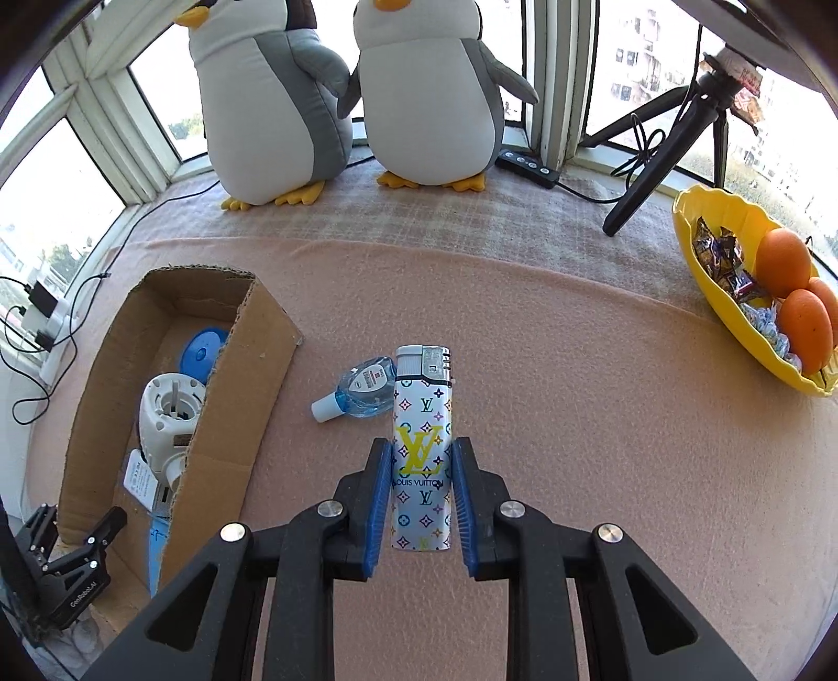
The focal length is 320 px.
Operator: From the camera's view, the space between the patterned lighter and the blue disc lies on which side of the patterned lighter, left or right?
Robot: left
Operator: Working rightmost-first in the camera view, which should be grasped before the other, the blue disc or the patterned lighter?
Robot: the patterned lighter
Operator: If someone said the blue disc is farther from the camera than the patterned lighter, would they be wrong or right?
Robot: right
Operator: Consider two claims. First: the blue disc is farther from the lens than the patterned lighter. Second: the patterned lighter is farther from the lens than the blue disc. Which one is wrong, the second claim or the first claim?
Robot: the second claim
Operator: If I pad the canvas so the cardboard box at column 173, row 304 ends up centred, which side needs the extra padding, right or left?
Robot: left
